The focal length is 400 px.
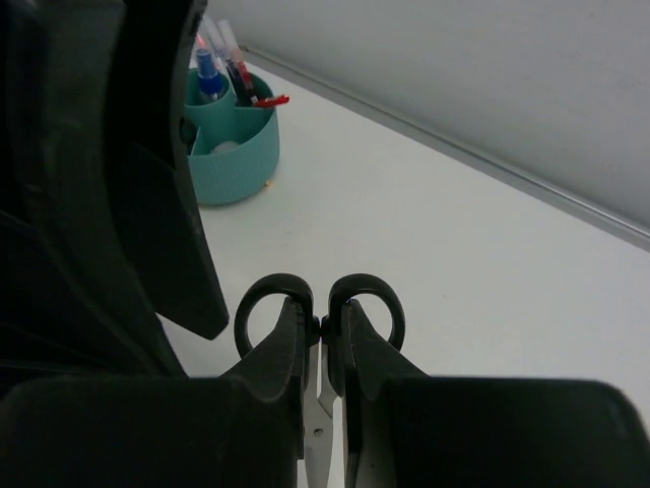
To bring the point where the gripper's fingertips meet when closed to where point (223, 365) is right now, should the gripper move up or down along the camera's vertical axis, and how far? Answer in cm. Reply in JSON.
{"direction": "down", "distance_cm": 8.7}

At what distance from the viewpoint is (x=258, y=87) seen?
45.6 centimetres

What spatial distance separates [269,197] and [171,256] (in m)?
0.347

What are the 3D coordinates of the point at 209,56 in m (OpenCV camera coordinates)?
(-0.114, -0.180, 0.375)

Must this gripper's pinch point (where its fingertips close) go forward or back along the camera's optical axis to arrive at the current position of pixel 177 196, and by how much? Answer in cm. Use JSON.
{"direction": "back", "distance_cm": 2.2}

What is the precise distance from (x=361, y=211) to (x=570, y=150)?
0.894ft

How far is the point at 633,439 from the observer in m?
0.031

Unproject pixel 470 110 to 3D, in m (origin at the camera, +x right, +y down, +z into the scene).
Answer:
(0.189, -0.183, 0.534)

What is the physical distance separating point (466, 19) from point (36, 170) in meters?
0.514

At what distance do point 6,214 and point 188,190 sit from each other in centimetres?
6.4

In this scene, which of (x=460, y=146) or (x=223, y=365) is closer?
(x=223, y=365)

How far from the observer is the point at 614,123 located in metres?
0.439

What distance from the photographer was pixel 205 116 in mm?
394

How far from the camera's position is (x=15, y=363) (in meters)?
0.090

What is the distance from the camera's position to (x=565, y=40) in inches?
16.36

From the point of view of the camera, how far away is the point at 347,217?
46.4 centimetres

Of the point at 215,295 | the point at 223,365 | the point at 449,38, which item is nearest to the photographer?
the point at 215,295

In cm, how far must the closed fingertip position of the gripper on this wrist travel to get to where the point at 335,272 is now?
27.6

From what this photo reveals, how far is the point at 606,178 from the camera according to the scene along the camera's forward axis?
1.586ft

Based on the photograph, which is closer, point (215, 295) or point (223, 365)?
point (215, 295)

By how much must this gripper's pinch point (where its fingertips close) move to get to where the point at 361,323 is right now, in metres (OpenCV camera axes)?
(0.011, -0.001, -0.034)

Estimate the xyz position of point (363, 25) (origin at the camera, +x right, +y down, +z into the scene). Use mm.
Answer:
(46, -304, 547)

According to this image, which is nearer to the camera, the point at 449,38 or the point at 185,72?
the point at 185,72

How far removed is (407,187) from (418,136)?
0.116 m

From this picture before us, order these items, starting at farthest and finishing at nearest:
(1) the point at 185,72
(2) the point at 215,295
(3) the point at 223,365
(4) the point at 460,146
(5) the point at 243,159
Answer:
(4) the point at 460,146 → (5) the point at 243,159 → (3) the point at 223,365 → (2) the point at 215,295 → (1) the point at 185,72

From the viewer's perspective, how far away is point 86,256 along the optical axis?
7.6 centimetres

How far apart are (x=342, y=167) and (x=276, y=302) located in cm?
20.0
